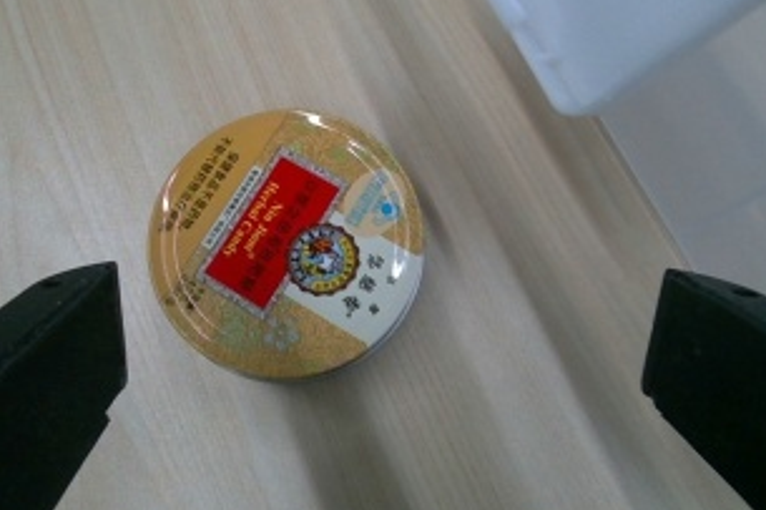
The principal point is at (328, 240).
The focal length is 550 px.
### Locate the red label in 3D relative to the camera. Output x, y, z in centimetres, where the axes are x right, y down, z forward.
-0.8, -1.1, 14.0

